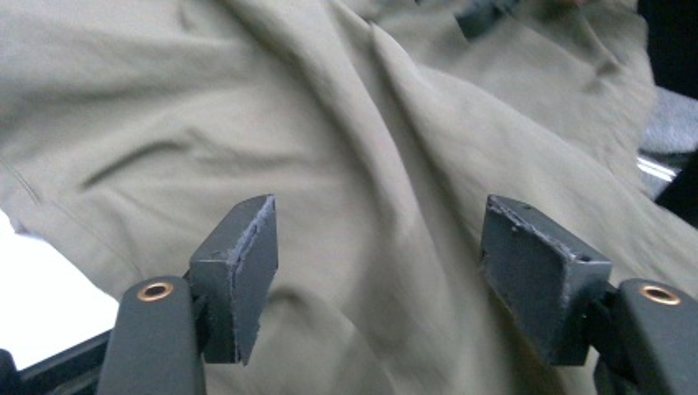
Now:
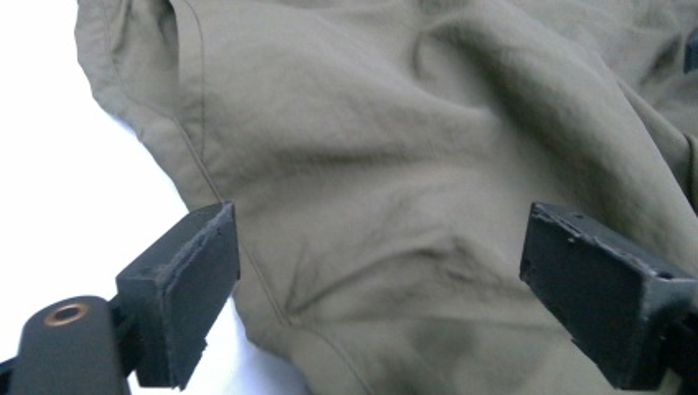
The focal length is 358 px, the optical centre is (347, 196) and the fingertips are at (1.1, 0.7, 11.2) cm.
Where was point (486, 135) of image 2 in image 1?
[237, 57]
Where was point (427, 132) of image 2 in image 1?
[176, 63]
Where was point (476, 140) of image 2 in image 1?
[228, 63]
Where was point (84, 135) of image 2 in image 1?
out of view
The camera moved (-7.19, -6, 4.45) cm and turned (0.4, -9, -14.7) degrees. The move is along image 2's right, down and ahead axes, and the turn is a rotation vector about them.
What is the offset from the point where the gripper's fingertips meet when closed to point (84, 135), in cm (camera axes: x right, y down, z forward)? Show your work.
Match in image 1: out of view, so can't triangulate
Depth by eye ≈ 16.0 cm
Right of the camera ≈ -11.9 cm
Down from the camera ≈ -2.8 cm
From the fingertips = (right, down, depth) - fingertips = (-11.9, -2.8, 16.0) - (1.1, 0.7, 11.2) = (-13.0, -3.5, 4.8) cm
Between the fingers? no
